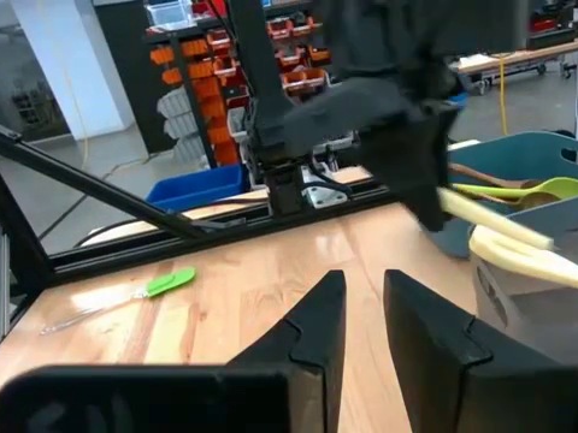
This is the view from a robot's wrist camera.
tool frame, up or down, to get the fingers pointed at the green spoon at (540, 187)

Down.

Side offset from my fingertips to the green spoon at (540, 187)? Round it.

Right 23 cm.

